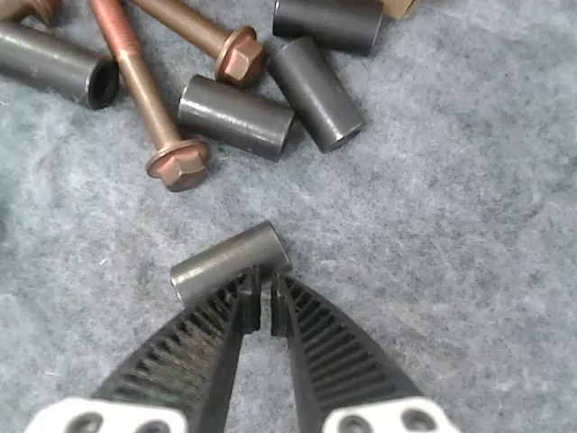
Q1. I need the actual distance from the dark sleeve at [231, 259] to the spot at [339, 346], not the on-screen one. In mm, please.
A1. 46 mm

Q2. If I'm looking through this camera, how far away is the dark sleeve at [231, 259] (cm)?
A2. 13 cm

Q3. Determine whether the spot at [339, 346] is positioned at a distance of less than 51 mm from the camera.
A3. no

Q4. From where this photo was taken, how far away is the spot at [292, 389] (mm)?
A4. 133 mm

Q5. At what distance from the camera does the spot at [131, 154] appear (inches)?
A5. 5 in

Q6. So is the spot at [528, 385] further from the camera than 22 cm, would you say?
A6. no

